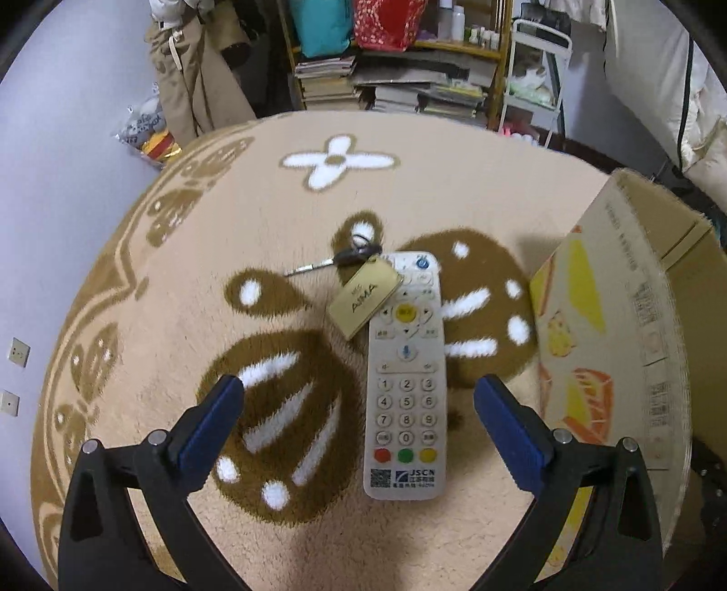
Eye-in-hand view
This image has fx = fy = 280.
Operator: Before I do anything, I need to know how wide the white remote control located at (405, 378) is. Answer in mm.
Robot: 43 millimetres
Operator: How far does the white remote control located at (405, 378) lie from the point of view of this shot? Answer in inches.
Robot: 5.7 inches
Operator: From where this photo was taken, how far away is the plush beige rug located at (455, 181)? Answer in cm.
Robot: 22.7 centimetres
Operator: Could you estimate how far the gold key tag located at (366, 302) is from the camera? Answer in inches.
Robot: 6.6 inches
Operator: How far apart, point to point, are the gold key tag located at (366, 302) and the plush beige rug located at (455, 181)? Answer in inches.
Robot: 5.8 inches
